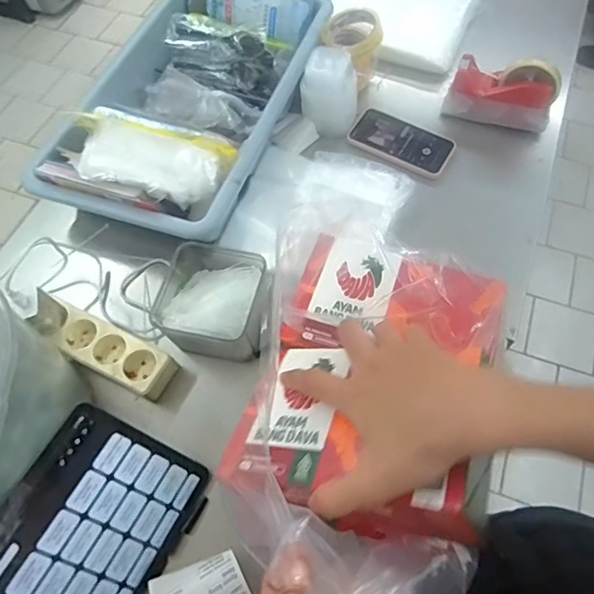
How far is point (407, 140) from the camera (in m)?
0.79
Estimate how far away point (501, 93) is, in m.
0.77
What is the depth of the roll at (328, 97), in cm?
78.6
